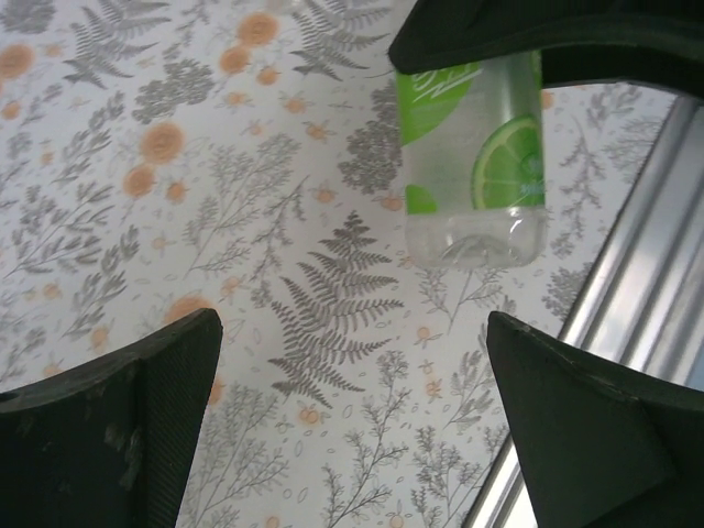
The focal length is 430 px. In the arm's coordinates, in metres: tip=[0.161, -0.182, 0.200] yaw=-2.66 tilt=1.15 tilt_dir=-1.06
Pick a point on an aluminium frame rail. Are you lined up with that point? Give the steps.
Aluminium frame rail: pixel (636, 316)
Where the gripper would land if lowered vertically: (374, 356)
Gap right in the image ≈ 0.201 m
Gap up in the image ≈ 0.029 m
Image right, in the arm's axes = (cos(yaw), sin(yaw)) = (cos(-2.66), sin(-2.66)) = (-0.886, -0.463)
Image up, in the arm's axes = (-sin(yaw), cos(yaw)) = (0.463, -0.886)
Move = gap right × image right + gap up × image up = 0.201 × (-0.886, -0.463) + 0.029 × (0.463, -0.886) = (-0.165, -0.119) m
Target = tip + move = (0.161, -0.182) + (-0.165, -0.119) = (-0.004, -0.301) m
Length of the move = √((-0.165)² + (-0.119)²) = 0.203 m
Lined up (within 0.02 m)? 0.203 ≥ 0.02, so no
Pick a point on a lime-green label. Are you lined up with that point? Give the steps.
Lime-green label: pixel (429, 96)
Where the gripper would land if lowered vertically: (374, 356)
Gap right in the image ≈ 0.031 m
Gap up in the image ≈ 0.092 m
Image right, in the arm's axes = (cos(yaw), sin(yaw)) = (cos(-2.66), sin(-2.66)) = (-0.886, -0.463)
Image up, in the arm's axes = (-sin(yaw), cos(yaw)) = (0.463, -0.886)
Move = gap right × image right + gap up × image up = 0.031 × (-0.886, -0.463) + 0.092 × (0.463, -0.886) = (0.015, -0.096) m
Target = tip + move = (0.161, -0.182) + (0.015, -0.096) = (0.176, -0.278) m
Length of the move = √(0.015² + (-0.096)²) = 0.097 m
Lined up (within 0.02 m)? 0.097 ≥ 0.02, so no
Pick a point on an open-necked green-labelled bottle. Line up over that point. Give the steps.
Open-necked green-labelled bottle: pixel (470, 116)
Where the gripper would land if lowered vertically: (374, 356)
Gap right in the image ≈ 0.046 m
Gap up in the image ≈ 0.080 m
Image right, in the arm's axes = (cos(yaw), sin(yaw)) = (cos(-2.66), sin(-2.66)) = (-0.886, -0.463)
Image up, in the arm's axes = (-sin(yaw), cos(yaw)) = (0.463, -0.886)
Move = gap right × image right + gap up × image up = 0.046 × (-0.886, -0.463) + 0.080 × (0.463, -0.886) = (-0.004, -0.092) m
Target = tip + move = (0.161, -0.182) + (-0.004, -0.092) = (0.157, -0.274) m
Length of the move = √((-0.004)² + (-0.092)²) = 0.092 m
Lined up before moving (within 0.02 m)? 0.092 ≥ 0.02, so no
